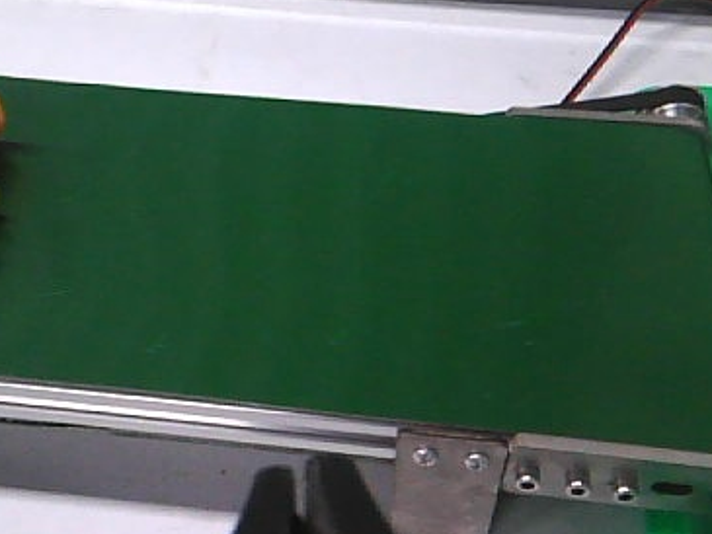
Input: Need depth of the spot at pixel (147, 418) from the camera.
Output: 0.298m.
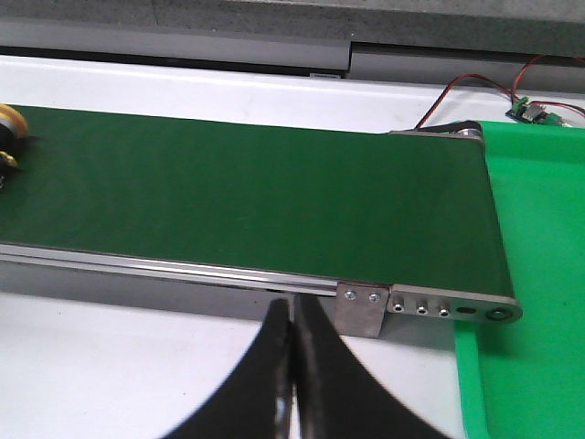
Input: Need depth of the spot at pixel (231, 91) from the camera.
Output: 0.532m.
